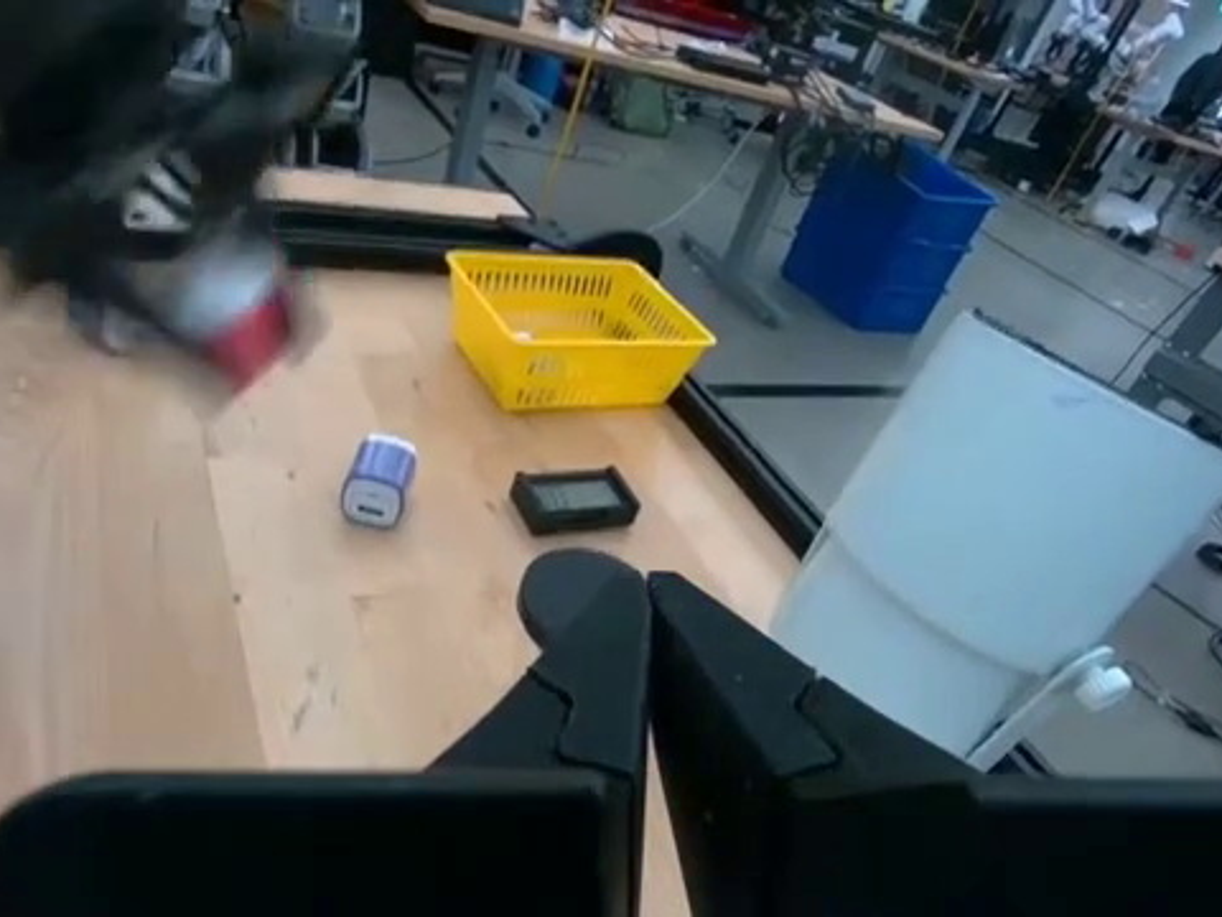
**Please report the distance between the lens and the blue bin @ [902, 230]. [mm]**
2775

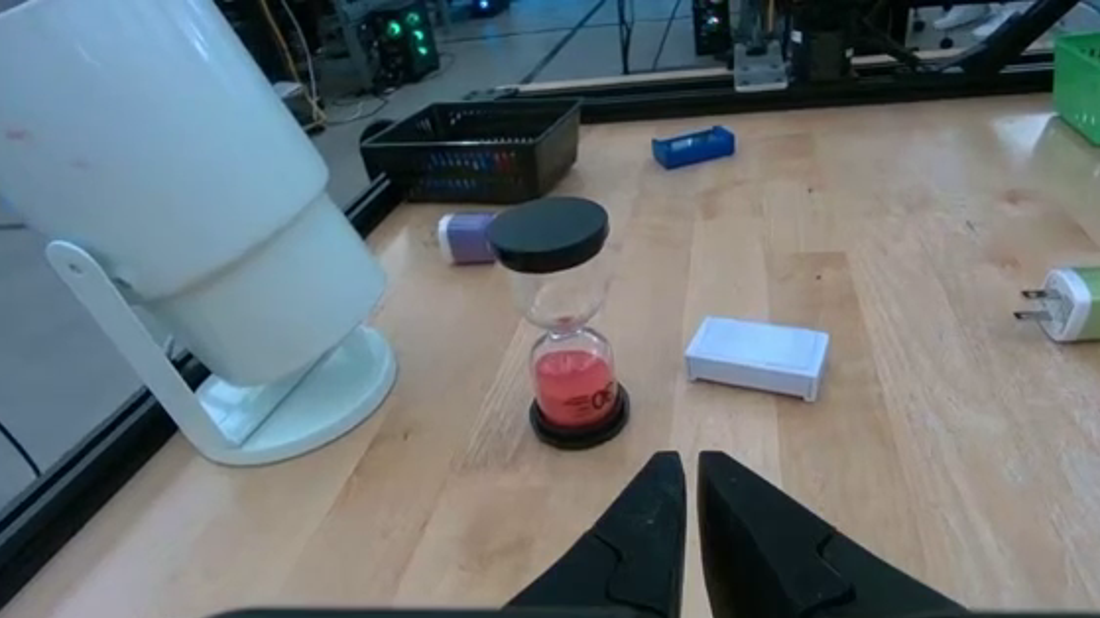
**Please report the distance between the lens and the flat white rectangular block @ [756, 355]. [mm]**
290

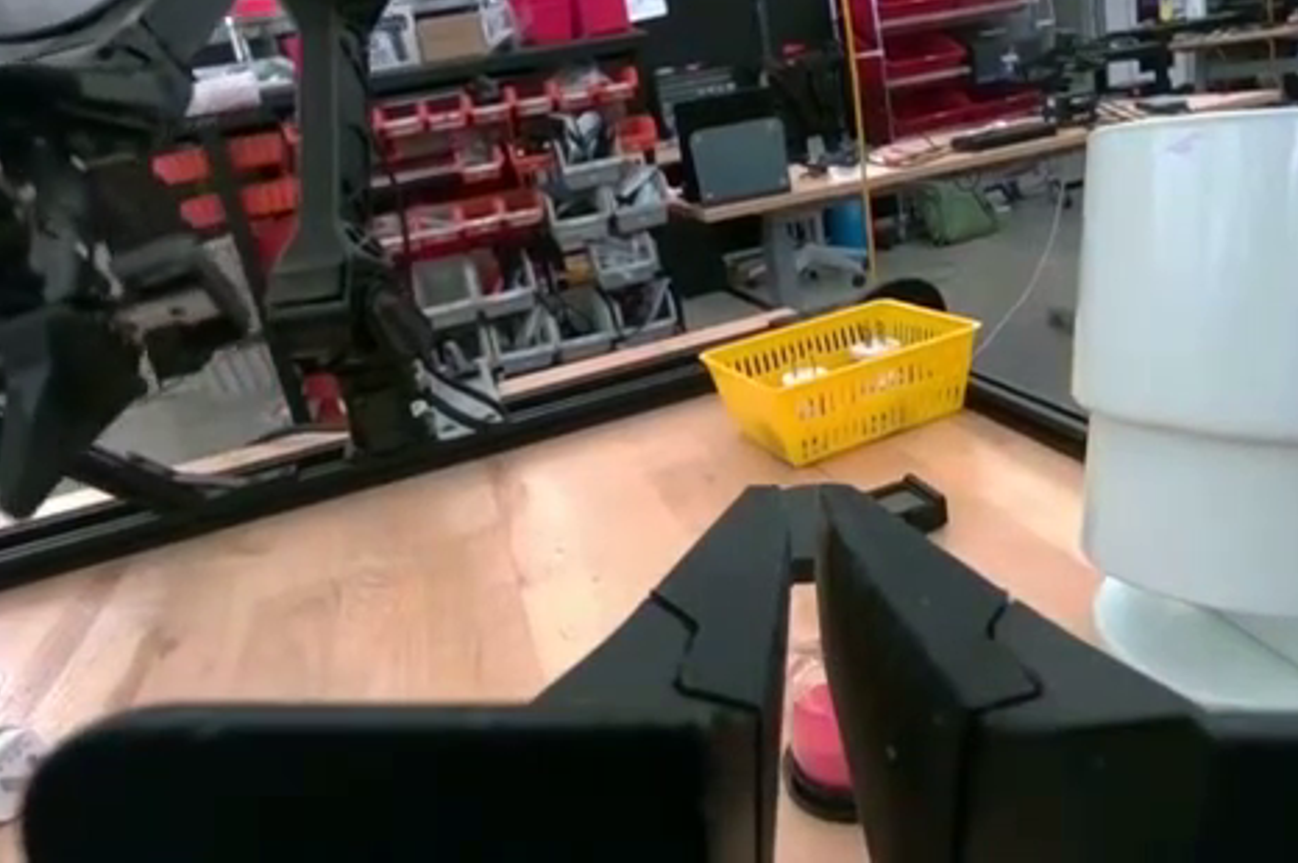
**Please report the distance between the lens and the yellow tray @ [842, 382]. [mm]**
535

